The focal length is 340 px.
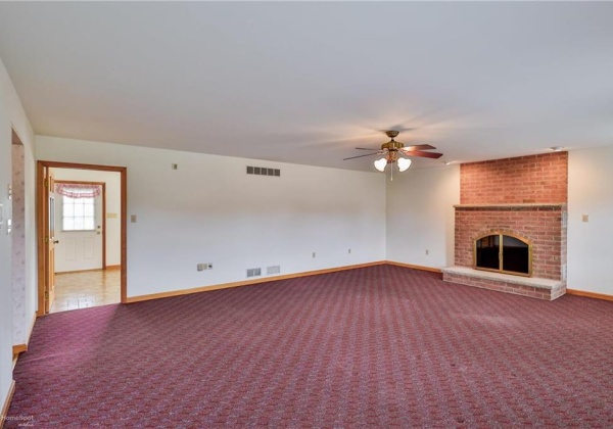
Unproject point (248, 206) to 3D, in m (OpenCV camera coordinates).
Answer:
(-1.08, -0.14, 6.34)

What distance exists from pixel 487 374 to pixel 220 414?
218cm

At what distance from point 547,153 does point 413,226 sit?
3.02 m

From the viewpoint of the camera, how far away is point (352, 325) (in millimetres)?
4062

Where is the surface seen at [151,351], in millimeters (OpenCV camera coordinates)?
(-1504, 1335, 3295)

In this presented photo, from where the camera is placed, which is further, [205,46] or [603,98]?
[603,98]

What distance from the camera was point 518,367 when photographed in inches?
117

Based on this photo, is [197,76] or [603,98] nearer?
[197,76]

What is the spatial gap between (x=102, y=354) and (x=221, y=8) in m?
3.21

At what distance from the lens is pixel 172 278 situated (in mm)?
5492

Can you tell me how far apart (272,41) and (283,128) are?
2062 millimetres

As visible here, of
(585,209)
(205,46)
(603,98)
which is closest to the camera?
(205,46)

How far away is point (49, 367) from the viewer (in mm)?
2975

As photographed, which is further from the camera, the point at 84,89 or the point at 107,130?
the point at 107,130

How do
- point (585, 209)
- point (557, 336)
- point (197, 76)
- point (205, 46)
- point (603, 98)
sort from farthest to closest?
point (585, 209)
point (557, 336)
point (603, 98)
point (197, 76)
point (205, 46)

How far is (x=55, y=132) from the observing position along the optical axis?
429cm

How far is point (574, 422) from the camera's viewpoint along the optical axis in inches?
87.4

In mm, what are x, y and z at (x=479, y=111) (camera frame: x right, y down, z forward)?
(1734, -1028, 3395)

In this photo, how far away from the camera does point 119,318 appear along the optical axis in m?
4.34

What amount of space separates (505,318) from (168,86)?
463cm

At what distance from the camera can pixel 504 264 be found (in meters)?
6.23

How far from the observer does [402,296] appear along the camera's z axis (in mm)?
5422

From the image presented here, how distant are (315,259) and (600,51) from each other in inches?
228
